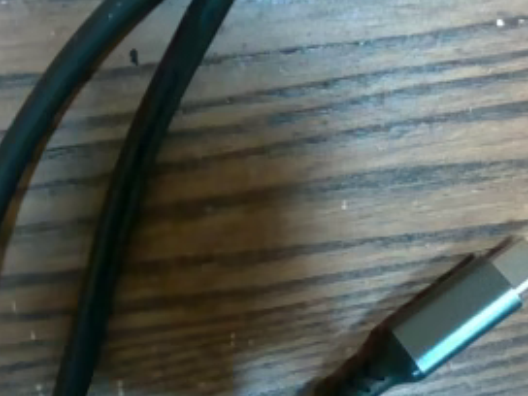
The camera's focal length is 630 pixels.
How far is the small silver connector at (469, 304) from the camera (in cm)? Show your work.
Real size ≈ 1.2 cm
Endpoints: (447, 274), (487, 329)
Size in pixels = √((487 − 447)² + (329 − 274)²) = 68 px
Distance from the camera = focal length × real size / size in pixels = 630 × 1.2 / 68 = 11.1 cm
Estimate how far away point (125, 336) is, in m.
0.105
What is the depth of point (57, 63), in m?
0.090
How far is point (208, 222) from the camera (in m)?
0.102
